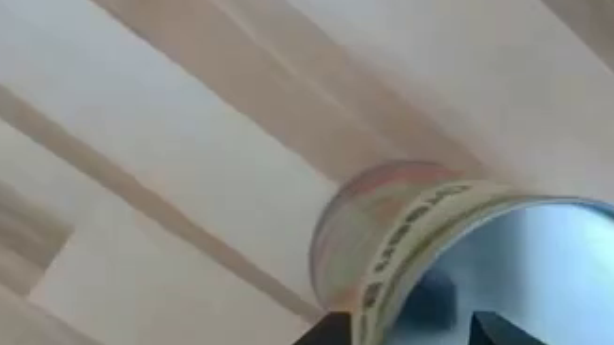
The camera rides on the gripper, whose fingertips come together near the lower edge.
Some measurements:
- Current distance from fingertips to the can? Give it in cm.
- I estimate 1.8 cm.
